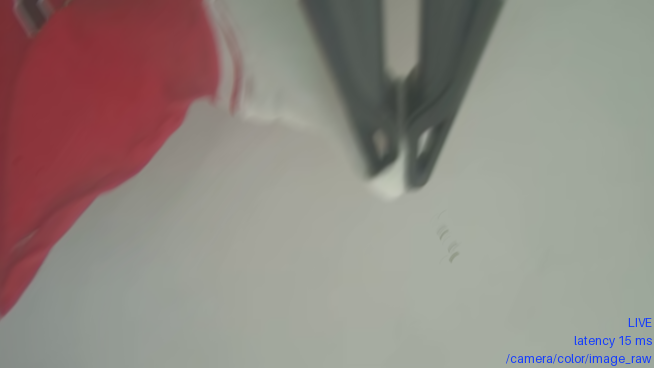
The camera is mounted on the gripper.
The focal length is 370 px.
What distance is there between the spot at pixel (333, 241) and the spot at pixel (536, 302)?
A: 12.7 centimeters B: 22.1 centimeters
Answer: B
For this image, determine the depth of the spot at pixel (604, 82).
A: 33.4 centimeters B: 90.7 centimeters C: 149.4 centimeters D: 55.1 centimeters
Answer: A
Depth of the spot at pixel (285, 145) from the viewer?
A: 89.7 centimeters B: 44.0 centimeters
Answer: B
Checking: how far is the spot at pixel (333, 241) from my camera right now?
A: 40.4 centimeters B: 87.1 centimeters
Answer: A
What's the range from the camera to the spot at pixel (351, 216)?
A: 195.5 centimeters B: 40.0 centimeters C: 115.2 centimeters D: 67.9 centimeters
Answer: B
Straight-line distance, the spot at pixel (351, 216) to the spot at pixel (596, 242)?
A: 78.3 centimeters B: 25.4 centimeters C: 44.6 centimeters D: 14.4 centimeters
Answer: B
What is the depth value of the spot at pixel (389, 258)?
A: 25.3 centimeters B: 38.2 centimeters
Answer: B
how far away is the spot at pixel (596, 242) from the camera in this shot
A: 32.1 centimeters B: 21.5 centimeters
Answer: A
